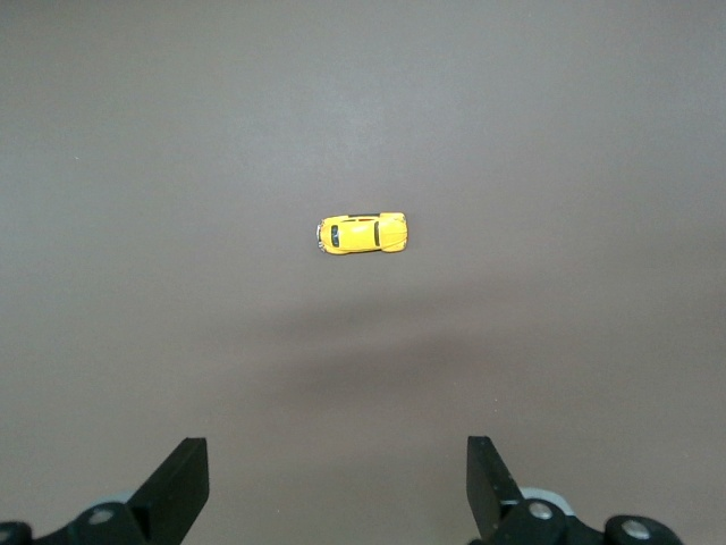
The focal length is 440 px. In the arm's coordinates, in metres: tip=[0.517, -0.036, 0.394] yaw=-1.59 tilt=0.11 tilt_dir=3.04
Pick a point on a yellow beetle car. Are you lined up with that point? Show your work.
Yellow beetle car: pixel (354, 233)
Spot straight below the gripper: (361, 263)
Error right in the image: about -0.006 m
Error up in the image: about 0.042 m
Image right, in the arm's axes = (cos(yaw), sin(yaw)) = (cos(-1.59), sin(-1.59)) = (-0.019, -1.000)
Image up, in the arm's axes = (-sin(yaw), cos(yaw)) = (1.000, -0.019)
Move = error right * image right + error up * image up = -0.006 * (-0.019, -1.000) + 0.042 * (1.000, -0.019) = (0.042, 0.005) m
New position = tip + move = (0.517, -0.036) + (0.042, 0.005) = (0.559, -0.031) m
Length of the move = sqrt(0.042^2 + 0.005^2) = 0.042 m
Lined up (within 0.02 m)? 0.042 >= 0.02, so no
